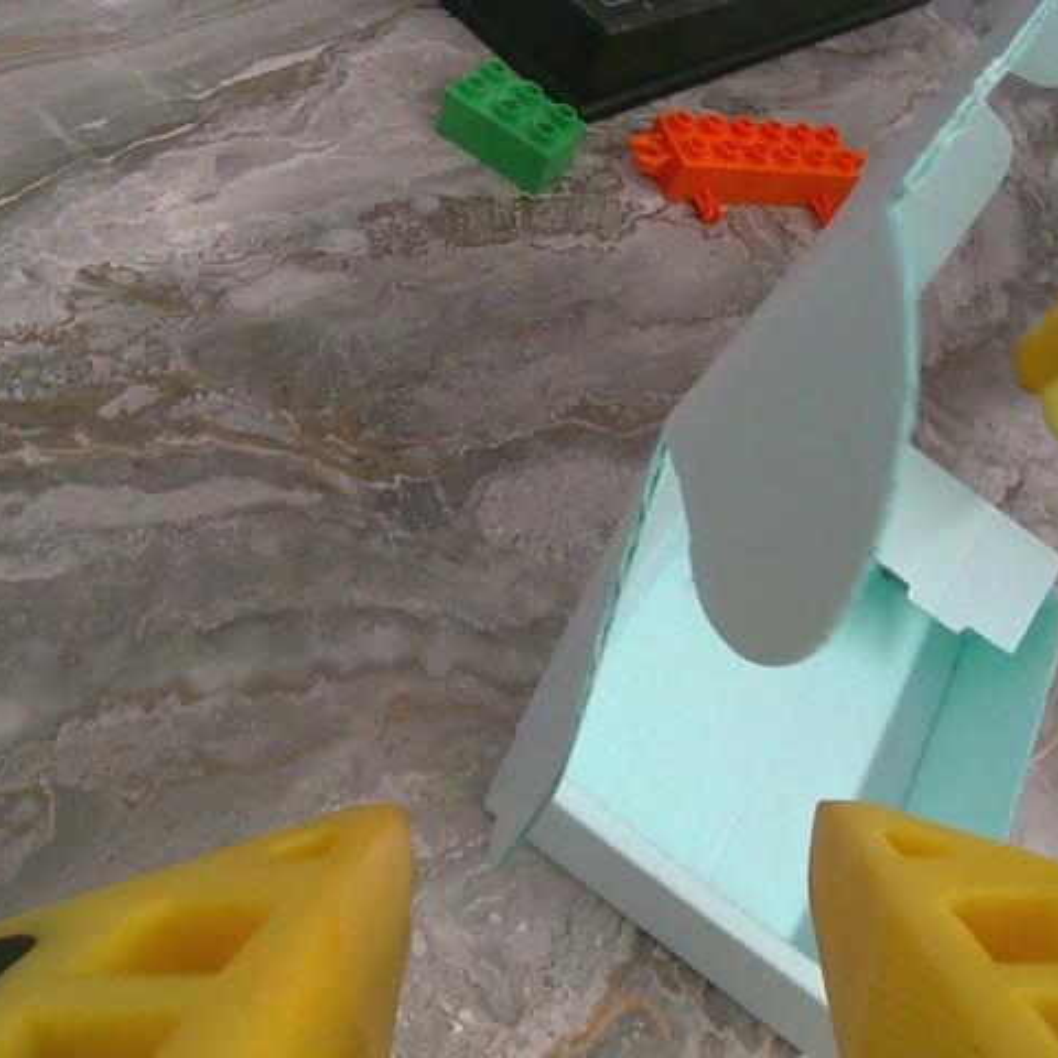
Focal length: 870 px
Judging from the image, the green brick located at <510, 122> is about 5 cm long.
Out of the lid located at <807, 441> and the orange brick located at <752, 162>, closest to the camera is the lid.
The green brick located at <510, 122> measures 4 cm across.
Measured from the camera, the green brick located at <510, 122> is 33 cm away.
